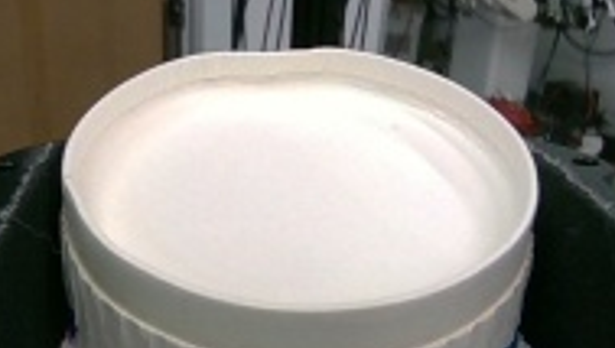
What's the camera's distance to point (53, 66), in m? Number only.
1.87
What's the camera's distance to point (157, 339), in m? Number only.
0.08
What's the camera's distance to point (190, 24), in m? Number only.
2.09
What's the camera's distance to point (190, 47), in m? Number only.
2.10
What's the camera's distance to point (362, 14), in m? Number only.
2.17
